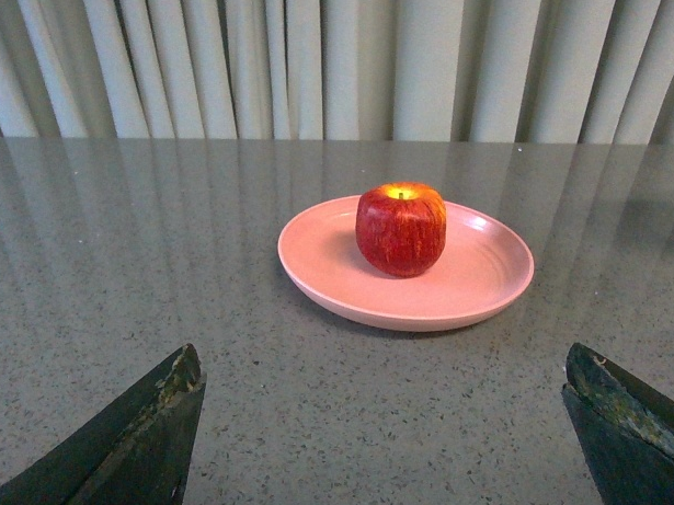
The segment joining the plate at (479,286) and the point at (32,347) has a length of 0.308 metres.
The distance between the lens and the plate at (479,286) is 0.331 metres.
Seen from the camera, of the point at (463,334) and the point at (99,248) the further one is the point at (99,248).
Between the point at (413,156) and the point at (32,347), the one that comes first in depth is the point at (32,347).
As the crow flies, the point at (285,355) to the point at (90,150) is 0.560 metres.
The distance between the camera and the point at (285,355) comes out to 0.271 metres.
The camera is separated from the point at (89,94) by 0.699 metres.
